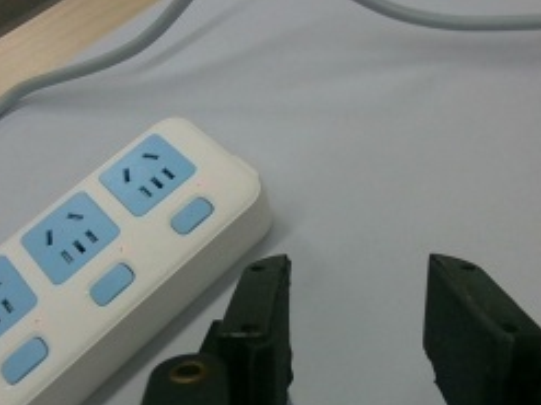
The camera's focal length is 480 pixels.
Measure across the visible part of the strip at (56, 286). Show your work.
True size ≈ 7.5 cm
Endpoints: (15, 234), (119, 367)
Apparent size = sqrt((119 - 15)^2 + (367 - 234)^2) = 169 px
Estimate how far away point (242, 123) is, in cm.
25.9
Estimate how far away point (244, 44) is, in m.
0.29
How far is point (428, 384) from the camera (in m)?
0.19
